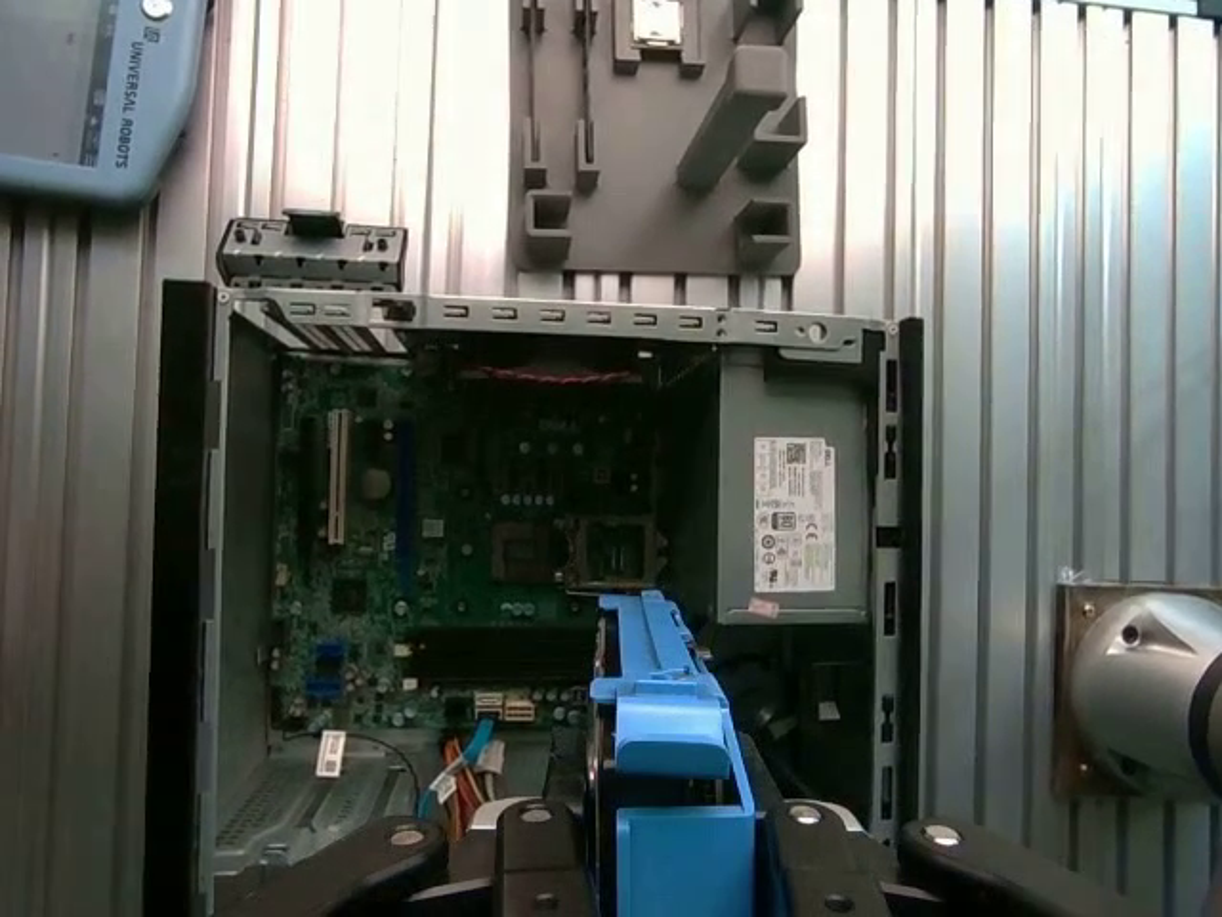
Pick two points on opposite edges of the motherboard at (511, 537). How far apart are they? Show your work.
Actual span ≈ 24.8 cm
Edge pixels: (275, 537), (661, 537)
Span in the image = 661 − 275 = 386 px
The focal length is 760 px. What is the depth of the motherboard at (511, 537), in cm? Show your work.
Distance from the camera = focal length × actual span ÷ span in the image = 760 × 24.8 ÷ 386 = 48.8 cm
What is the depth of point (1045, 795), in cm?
56.8
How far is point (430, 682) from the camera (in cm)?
48.9
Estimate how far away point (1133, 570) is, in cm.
58.4
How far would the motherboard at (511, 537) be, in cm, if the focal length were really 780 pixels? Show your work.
Distance from the camera = focal length × actual span ÷ span in the image = 780 × 24.8 ÷ 386 = 50.1 cm
